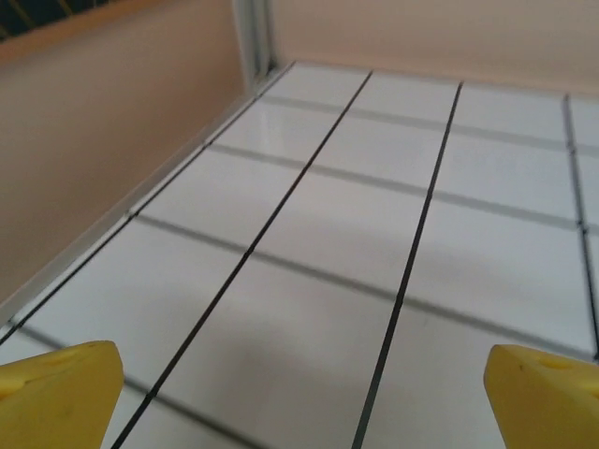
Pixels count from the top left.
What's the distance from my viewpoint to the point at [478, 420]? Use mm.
165

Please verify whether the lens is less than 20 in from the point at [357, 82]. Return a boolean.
true

